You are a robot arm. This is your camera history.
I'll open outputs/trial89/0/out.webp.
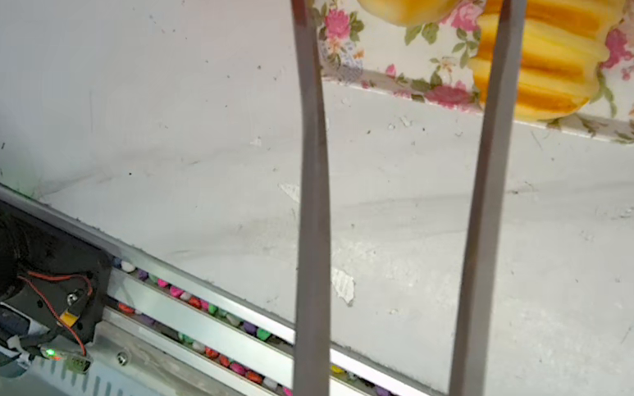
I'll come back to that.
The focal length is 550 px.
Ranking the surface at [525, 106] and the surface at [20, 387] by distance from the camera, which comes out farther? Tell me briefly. The farther one is the surface at [20, 387].
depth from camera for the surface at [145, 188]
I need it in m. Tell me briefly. Looks like 0.413 m.
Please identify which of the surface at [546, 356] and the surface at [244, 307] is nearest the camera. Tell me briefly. The surface at [546, 356] is the nearer one.
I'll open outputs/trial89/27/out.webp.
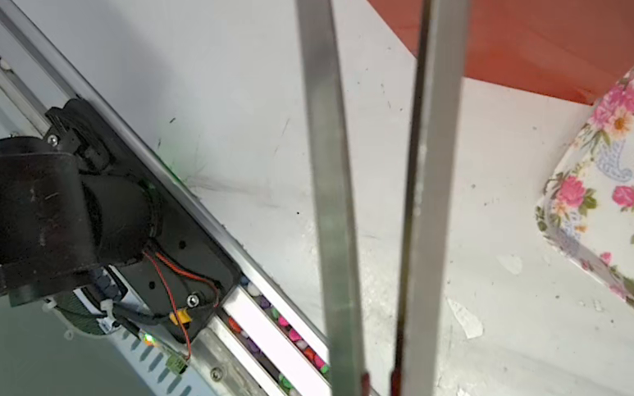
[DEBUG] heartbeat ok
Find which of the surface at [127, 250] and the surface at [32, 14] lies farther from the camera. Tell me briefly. Looks like the surface at [32, 14].
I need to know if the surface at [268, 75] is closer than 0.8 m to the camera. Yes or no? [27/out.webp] yes
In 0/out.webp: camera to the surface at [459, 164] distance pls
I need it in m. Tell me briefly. Around 0.316 m.
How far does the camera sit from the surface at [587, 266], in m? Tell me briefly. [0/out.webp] I'd say 0.295 m.
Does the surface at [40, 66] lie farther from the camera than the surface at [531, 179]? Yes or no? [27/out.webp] yes
